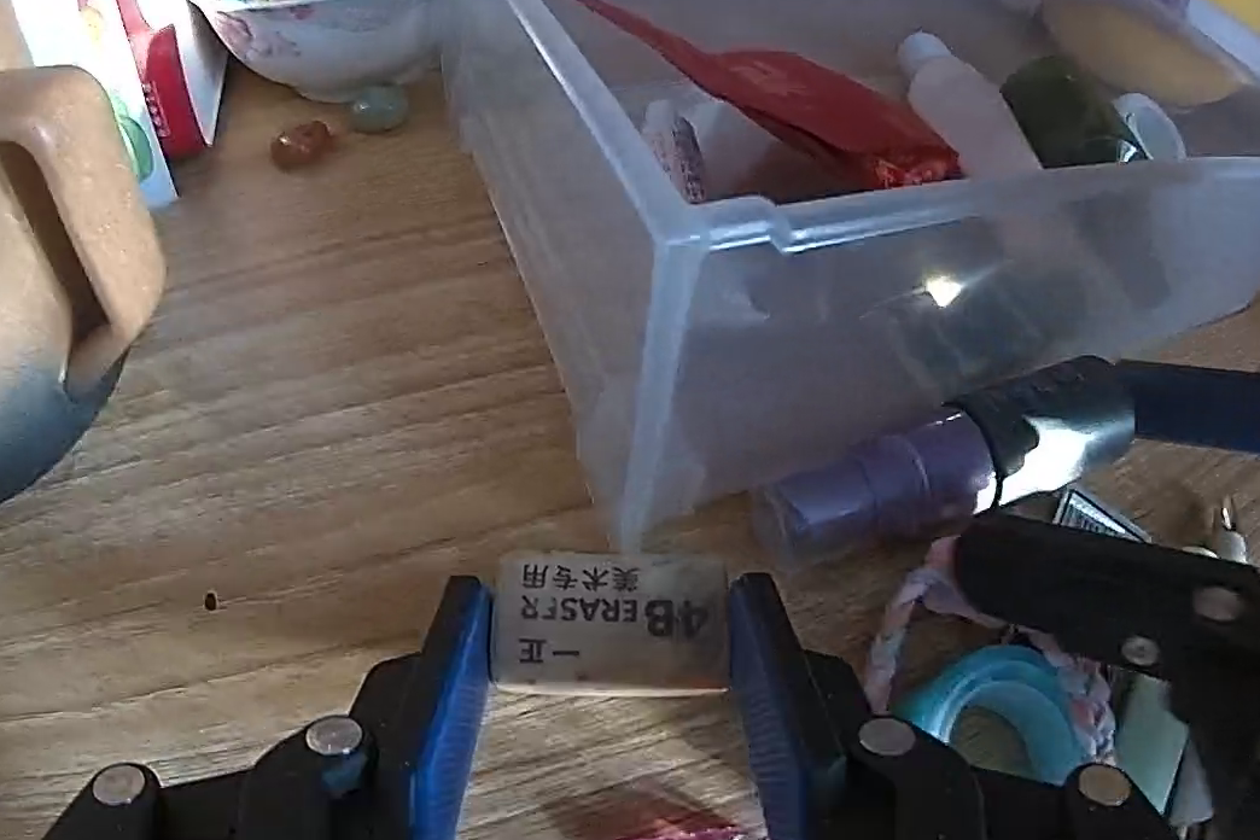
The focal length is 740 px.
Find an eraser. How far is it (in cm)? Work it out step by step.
Location: (611, 626)
Endpoints: (608, 692), (613, 554)
Span in the image = sqrt((613 - 608)^2 + (692 - 554)^2) = 138 px
True span: about 2.3 cm
Depth = focal length * true span / span in the image = 740 * 2.3 / 138 = 12.3 cm
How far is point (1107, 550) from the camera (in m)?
0.094
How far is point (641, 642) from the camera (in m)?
0.117
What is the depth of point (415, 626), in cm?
12.8
